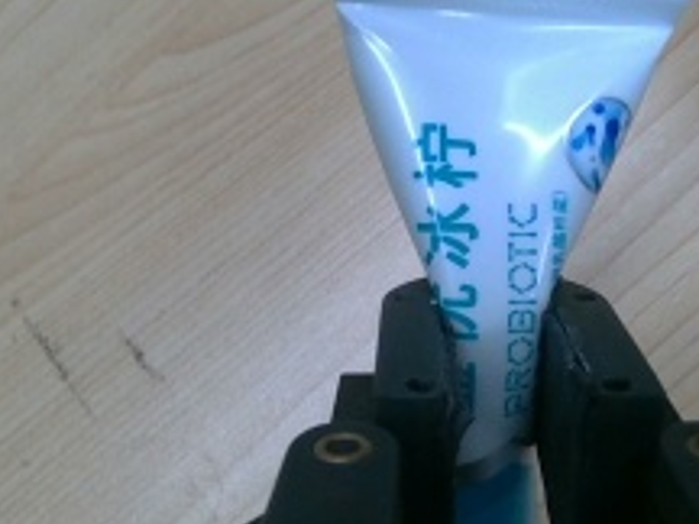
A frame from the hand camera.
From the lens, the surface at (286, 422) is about 19.1 cm away.
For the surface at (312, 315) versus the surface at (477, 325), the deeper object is the surface at (312, 315).
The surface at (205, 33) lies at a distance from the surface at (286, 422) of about 11.5 cm.
